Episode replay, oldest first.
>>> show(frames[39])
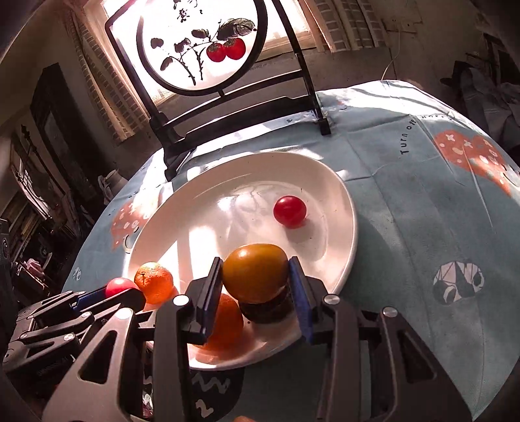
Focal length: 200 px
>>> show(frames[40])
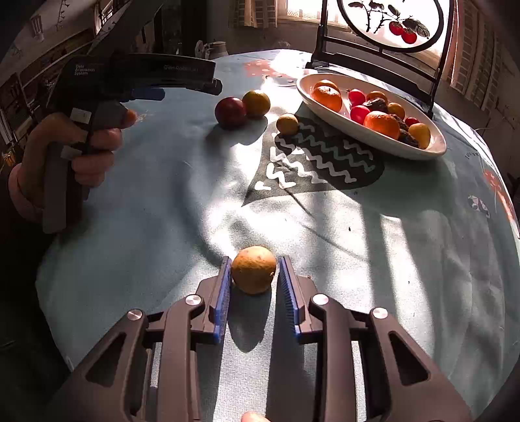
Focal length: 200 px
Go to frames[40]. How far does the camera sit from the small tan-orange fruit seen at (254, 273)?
From the lens, the small tan-orange fruit seen at (254, 273) is about 10.5cm away.
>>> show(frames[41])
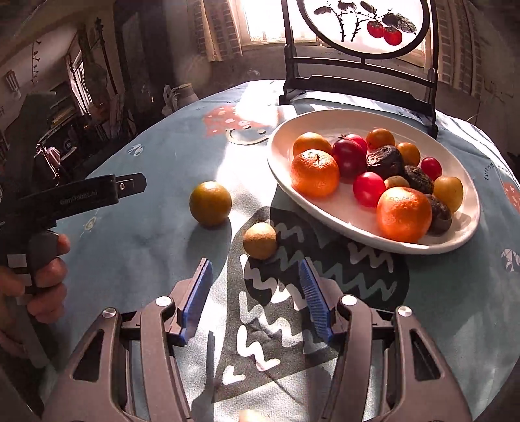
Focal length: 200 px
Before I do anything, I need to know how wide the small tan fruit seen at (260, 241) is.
Measured across, the small tan fruit seen at (260, 241) comes to 2.5cm.
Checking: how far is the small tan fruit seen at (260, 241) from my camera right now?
The small tan fruit seen at (260, 241) appears at a camera distance of 14.0cm.
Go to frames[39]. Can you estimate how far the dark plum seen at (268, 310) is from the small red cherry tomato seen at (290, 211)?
The actual distance between the small red cherry tomato seen at (290, 211) and the dark plum seen at (268, 310) is close to 9.0cm.
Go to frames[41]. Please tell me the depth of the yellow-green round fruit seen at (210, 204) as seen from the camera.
The yellow-green round fruit seen at (210, 204) is at a depth of 16.4cm.
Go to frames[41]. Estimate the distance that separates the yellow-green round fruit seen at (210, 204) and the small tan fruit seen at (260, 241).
The yellow-green round fruit seen at (210, 204) and the small tan fruit seen at (260, 241) are 5.5cm apart.
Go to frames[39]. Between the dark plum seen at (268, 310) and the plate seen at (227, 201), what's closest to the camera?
From the camera's viewpoint, the closer of the dark plum seen at (268, 310) and the plate seen at (227, 201) is the dark plum.
